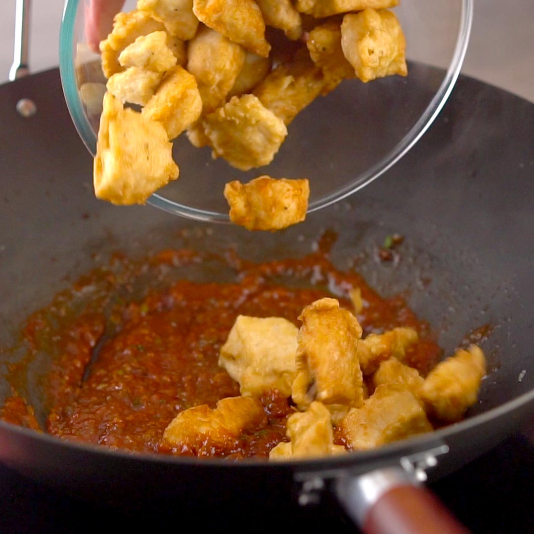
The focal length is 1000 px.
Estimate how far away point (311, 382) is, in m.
0.484
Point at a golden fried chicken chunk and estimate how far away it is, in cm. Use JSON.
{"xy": [131, 155], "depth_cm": 43.0}
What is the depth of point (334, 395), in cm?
47.7
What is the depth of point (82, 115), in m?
0.493
